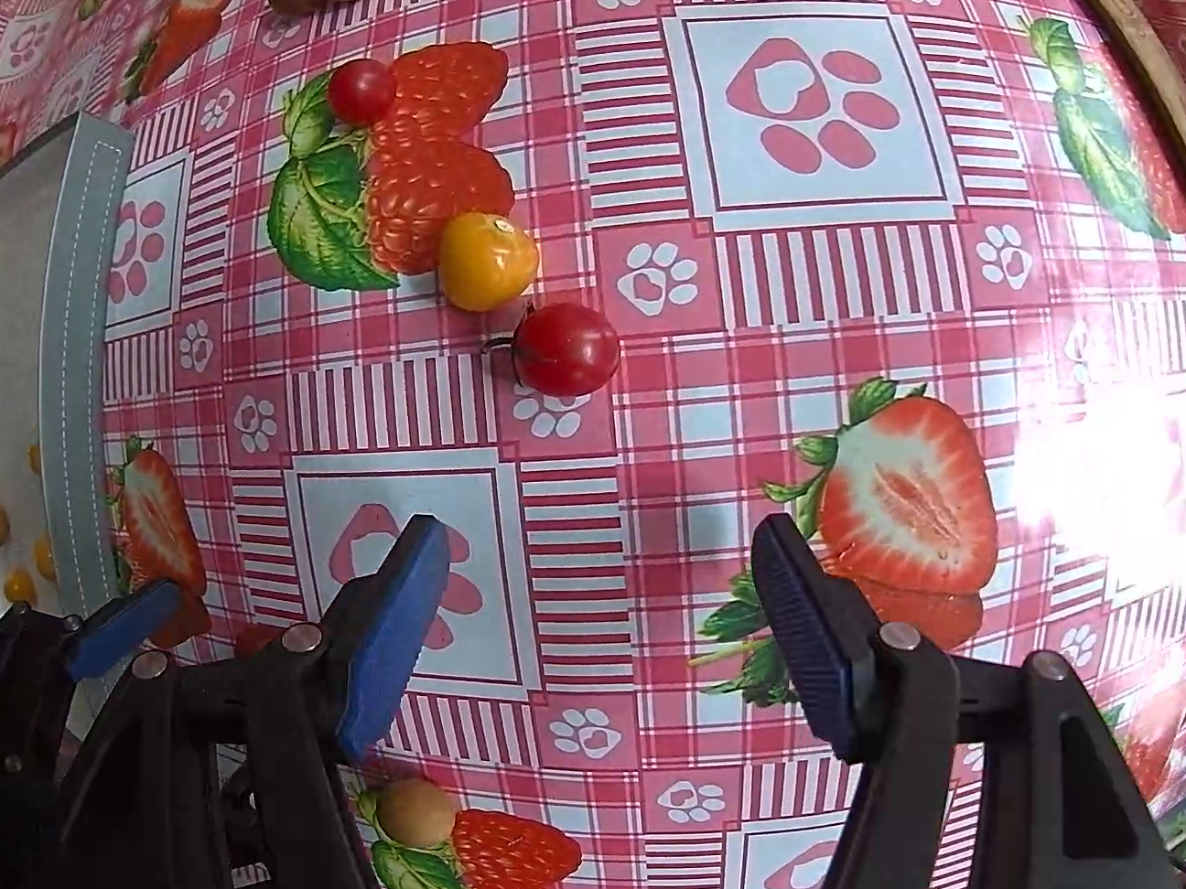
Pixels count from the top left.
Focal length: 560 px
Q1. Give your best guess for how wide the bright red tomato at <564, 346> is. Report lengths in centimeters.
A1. 2.4 centimeters

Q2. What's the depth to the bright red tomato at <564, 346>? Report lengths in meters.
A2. 0.123 meters

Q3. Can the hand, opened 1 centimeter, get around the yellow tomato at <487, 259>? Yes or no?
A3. No

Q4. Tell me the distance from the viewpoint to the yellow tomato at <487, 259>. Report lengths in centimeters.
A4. 12.5 centimeters

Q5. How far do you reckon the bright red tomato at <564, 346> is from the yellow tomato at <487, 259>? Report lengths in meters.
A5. 0.027 meters

